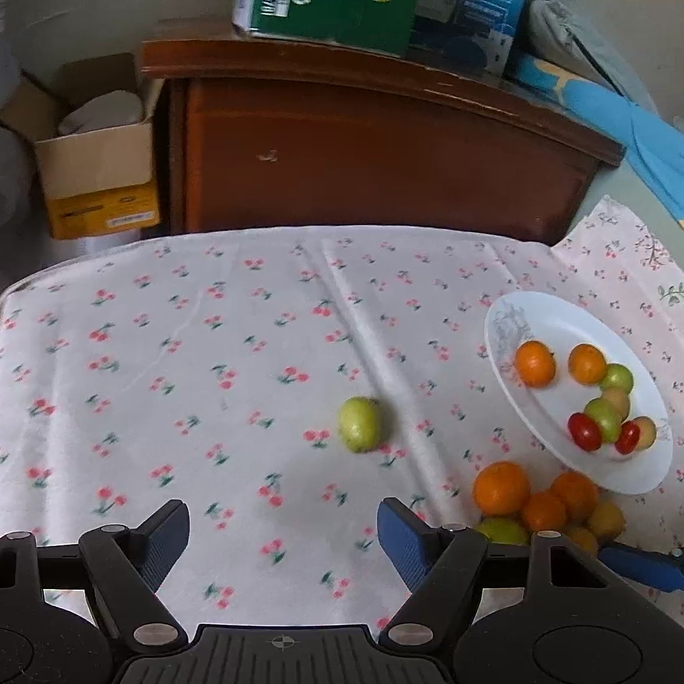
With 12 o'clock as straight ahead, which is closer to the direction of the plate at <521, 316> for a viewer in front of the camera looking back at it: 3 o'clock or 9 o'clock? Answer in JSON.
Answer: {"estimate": "9 o'clock"}
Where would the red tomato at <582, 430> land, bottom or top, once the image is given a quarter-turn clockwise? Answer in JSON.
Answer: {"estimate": "bottom"}
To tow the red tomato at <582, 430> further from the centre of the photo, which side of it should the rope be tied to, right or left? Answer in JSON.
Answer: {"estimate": "right"}
